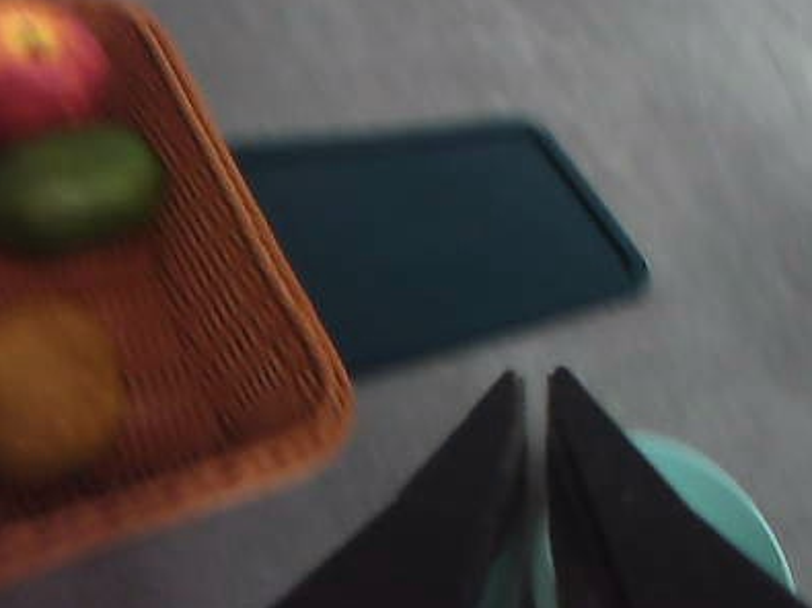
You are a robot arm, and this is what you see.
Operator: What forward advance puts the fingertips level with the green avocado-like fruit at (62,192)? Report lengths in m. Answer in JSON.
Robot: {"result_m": 0.264}
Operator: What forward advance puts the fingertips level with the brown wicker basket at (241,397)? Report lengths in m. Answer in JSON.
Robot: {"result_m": 0.236}
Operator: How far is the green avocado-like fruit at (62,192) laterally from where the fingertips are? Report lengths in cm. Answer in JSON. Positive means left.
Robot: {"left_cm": 20.2}
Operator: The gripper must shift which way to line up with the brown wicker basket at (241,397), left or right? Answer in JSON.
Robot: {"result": "left"}
